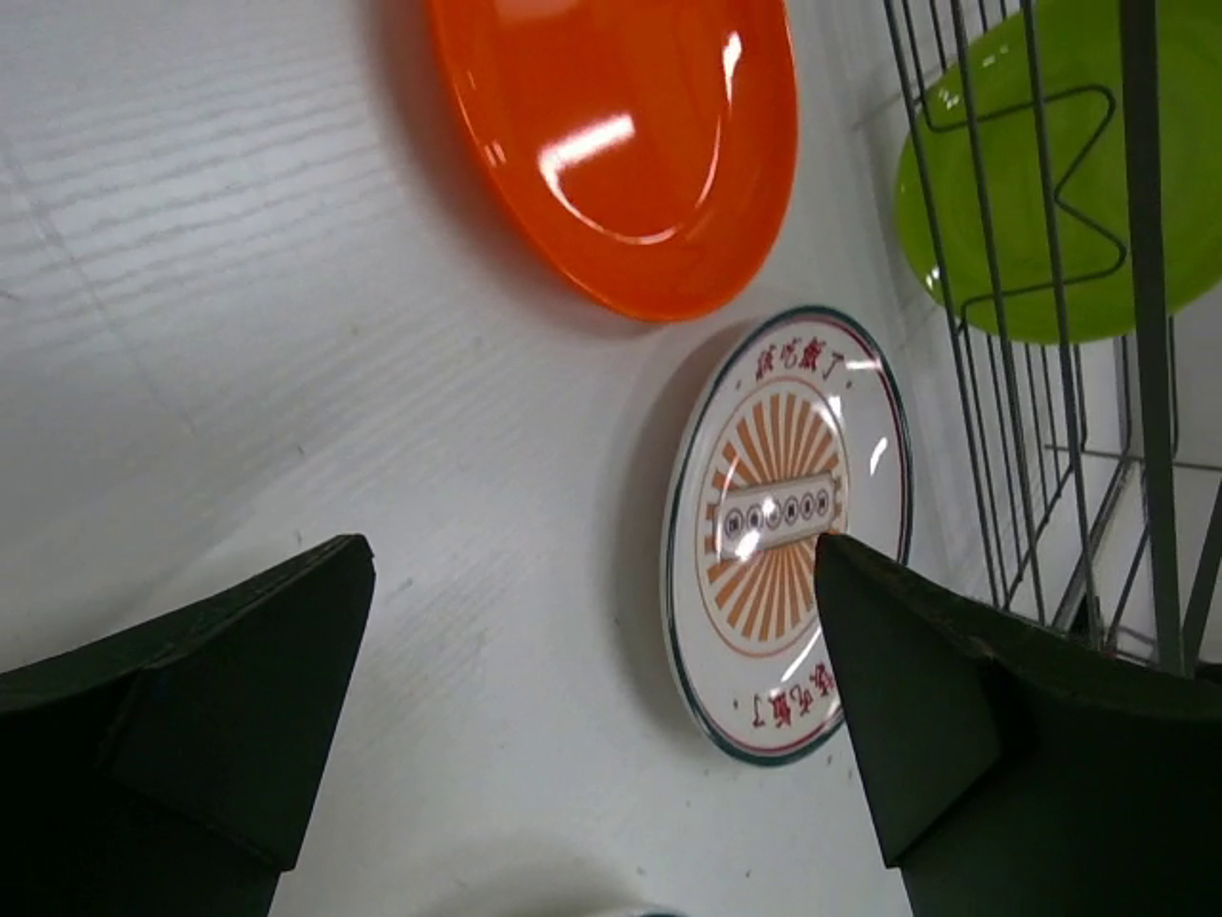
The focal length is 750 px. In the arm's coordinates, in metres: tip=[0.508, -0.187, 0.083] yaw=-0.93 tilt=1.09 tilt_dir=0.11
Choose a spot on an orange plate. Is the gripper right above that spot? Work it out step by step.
Orange plate: pixel (631, 123)
Spot straight below the gripper: (432, 529)
Gap right in the picture ~ 0.064 m
Gap up in the picture ~ 0.121 m
Picture right, in the arm's axes = (cos(yaw), sin(yaw)) = (cos(-0.93), sin(-0.93)) = (0.598, -0.802)
Picture up, in the arm's axes = (-sin(yaw), cos(yaw)) = (0.802, 0.598)
Move = gap right * picture right + gap up * picture up = 0.064 * (0.598, -0.802) + 0.121 * (0.802, 0.598) = (0.135, 0.021) m
Goal = tip + move = (0.508, -0.187) + (0.135, 0.021) = (0.643, -0.166) m
Distance to move = sqrt(0.135**2 + 0.021**2) = 0.137 m
Lined up (within 0.02 m)? 0.137 >= 0.02, so no
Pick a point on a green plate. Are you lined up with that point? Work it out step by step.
Green plate: pixel (1100, 291)
Spot straight below the gripper: (432, 529)
Gap right in the picture ~ 0.295 m
Gap up in the picture ~ 0.092 m
Picture right, in the arm's axes = (cos(yaw), sin(yaw)) = (cos(-0.93), sin(-0.93)) = (0.598, -0.802)
Picture up, in the arm's axes = (-sin(yaw), cos(yaw)) = (0.802, 0.598)
Move = gap right * picture right + gap up * picture up = 0.295 * (0.598, -0.802) + 0.092 * (0.802, 0.598) = (0.250, -0.182) m
Goal = tip + move = (0.508, -0.187) + (0.250, -0.182) = (0.758, -0.369) m
Distance to move = sqrt(0.250**2 + (-0.182)**2) = 0.309 m
Lined up (within 0.02 m)? 0.309 >= 0.02, so no
